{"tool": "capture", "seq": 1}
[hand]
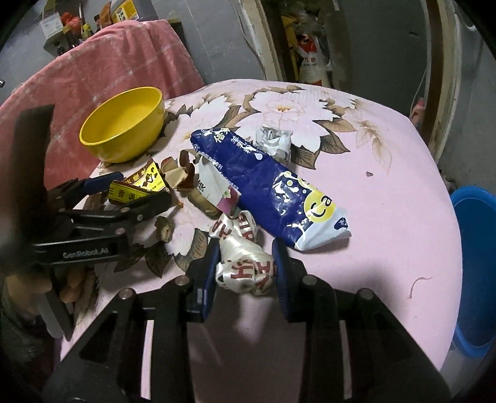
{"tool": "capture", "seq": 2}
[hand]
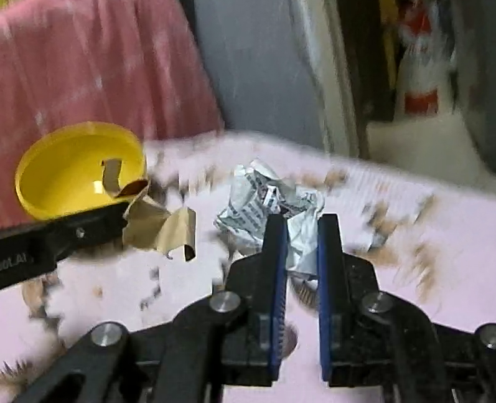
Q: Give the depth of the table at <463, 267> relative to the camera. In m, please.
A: 0.24
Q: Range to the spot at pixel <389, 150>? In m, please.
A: 1.34
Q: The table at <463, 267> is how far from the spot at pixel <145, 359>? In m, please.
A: 0.24
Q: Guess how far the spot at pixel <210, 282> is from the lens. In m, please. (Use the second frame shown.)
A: 0.30
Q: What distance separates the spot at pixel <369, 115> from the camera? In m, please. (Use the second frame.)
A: 1.52
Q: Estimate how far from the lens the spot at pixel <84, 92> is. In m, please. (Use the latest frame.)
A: 0.45
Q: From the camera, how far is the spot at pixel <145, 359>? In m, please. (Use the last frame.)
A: 0.08
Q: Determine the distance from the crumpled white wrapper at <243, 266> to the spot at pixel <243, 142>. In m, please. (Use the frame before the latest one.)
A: 0.10
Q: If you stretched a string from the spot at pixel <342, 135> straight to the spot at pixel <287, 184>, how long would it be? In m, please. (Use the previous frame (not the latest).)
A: 0.08
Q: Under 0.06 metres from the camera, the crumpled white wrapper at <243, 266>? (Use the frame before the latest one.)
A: No.
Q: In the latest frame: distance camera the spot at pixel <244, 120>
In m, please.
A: 0.78
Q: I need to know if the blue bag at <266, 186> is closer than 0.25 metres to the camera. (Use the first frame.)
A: Yes.
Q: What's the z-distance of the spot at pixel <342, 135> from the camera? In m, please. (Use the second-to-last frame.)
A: 0.16
